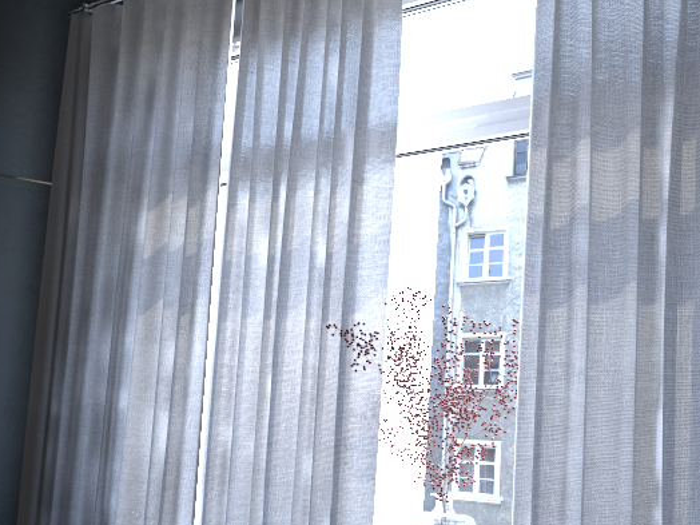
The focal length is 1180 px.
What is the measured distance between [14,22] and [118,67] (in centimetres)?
54

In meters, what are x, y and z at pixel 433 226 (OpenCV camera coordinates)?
(0.25, -0.11, 3.59)

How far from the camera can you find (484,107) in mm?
3506

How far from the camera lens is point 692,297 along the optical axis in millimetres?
2542

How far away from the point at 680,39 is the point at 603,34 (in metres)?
0.20

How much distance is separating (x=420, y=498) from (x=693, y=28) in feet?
5.09

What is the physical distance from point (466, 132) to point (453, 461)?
3.16 feet

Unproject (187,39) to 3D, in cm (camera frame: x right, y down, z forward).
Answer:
(-54, -74, 392)

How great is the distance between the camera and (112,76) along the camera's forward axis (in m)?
4.22

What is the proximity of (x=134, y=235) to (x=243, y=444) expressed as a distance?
3.13ft

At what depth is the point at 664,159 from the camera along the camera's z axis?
2.67m

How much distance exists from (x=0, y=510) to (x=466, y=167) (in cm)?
214

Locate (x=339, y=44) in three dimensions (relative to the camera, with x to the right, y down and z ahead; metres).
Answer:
(-0.03, -0.62, 3.36)

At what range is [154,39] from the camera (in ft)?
13.3

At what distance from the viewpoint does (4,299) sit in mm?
4343

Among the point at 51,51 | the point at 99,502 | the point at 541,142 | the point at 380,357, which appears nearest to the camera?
the point at 541,142

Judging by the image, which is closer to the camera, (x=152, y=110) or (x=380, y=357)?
(x=380, y=357)

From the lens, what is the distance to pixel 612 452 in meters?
2.62

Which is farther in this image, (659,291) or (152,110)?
(152,110)

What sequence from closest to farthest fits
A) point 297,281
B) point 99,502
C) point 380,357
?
point 380,357 < point 297,281 < point 99,502

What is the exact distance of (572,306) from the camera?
9.07 ft

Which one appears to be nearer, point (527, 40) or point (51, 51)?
point (527, 40)

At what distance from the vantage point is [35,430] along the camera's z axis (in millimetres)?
4143
